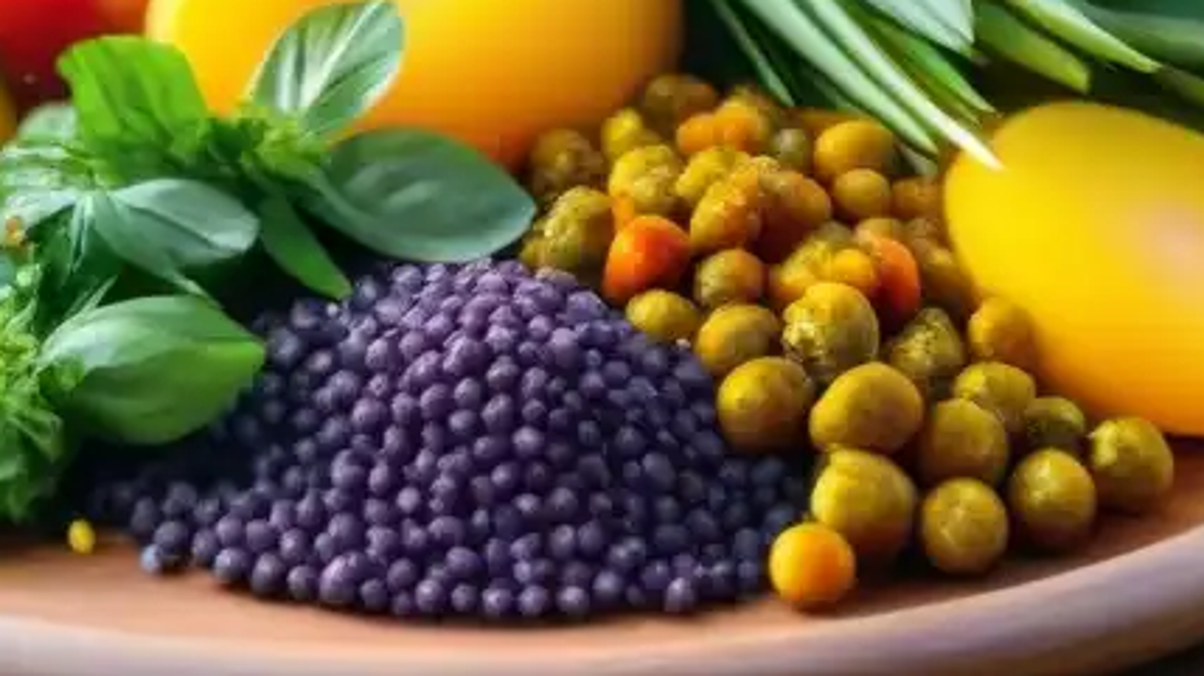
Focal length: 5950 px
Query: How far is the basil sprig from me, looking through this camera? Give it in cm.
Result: Its depth is about 119.4cm.
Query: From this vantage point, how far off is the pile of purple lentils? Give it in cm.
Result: I'd estimate 115.3cm.
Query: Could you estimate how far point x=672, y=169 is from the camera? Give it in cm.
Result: 124.3cm or so.
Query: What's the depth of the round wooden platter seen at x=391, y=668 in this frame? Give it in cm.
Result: 111.9cm from the camera.
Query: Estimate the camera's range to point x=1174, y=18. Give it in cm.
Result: I'd say 129.5cm.
